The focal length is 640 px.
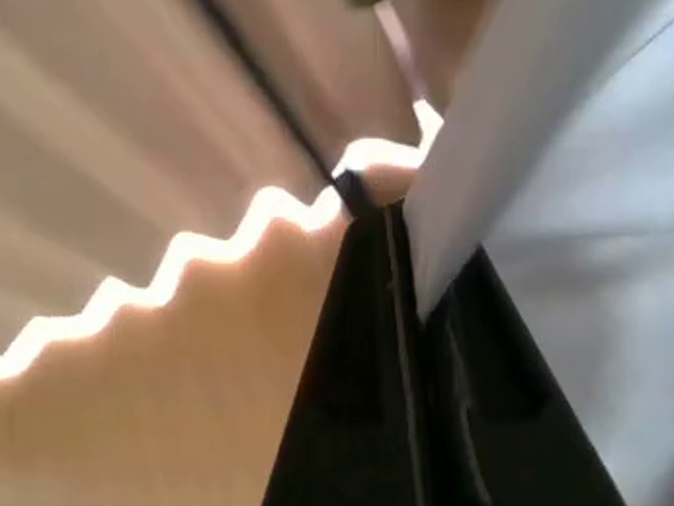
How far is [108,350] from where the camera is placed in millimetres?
1288

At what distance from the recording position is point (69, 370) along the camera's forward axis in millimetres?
1307

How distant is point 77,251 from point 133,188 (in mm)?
192

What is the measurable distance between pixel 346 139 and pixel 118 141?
0.412 m

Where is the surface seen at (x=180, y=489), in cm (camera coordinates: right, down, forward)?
(-28.2, 42.4, 113.6)

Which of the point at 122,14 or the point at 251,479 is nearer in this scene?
the point at 122,14

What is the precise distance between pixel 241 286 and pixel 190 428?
0.280m

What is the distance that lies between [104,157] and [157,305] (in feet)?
1.391

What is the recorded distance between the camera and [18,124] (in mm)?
843

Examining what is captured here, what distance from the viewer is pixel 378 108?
107.2 centimetres

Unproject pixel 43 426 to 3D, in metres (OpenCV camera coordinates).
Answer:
(-0.592, 0.351, 1.283)

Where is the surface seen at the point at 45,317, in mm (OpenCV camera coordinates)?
(-593, 131, 1297)

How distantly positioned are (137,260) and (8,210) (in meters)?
0.288

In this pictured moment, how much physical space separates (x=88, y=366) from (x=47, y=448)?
0.176 meters

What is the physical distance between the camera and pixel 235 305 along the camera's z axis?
4.010ft

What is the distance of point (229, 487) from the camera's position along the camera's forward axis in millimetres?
1104

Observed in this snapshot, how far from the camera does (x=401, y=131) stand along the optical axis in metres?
1.138

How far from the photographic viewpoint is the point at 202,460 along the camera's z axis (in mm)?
1142

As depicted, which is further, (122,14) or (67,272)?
(67,272)

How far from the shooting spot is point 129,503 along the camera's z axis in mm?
1163

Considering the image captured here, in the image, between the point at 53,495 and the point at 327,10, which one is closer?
the point at 327,10
